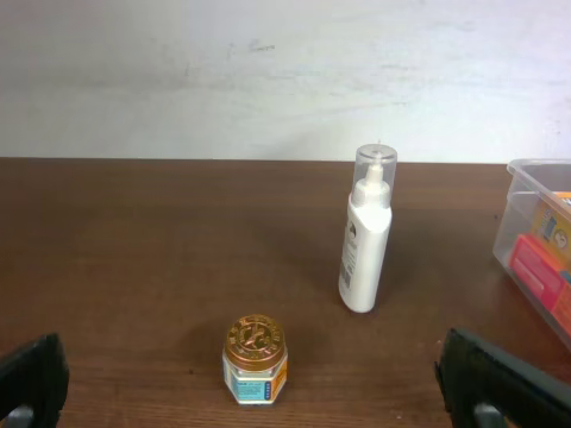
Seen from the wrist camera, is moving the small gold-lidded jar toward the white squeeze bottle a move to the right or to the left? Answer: right
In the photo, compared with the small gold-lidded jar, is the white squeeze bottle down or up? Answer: up
